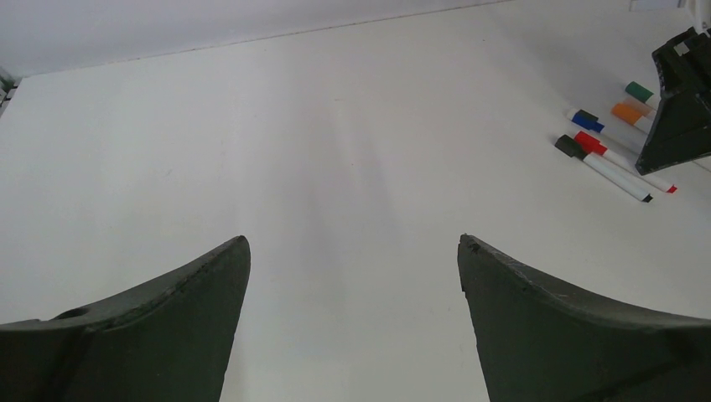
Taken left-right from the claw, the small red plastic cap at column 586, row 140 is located twenty-five centimetres right.
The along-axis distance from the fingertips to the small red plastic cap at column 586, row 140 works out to twenty-two centimetres.
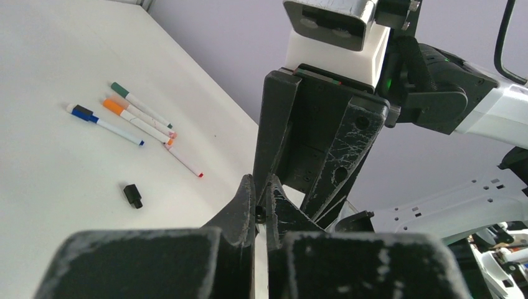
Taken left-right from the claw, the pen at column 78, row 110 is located twenty-six centimetres left.
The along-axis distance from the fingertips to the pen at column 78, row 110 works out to twenty centimetres.
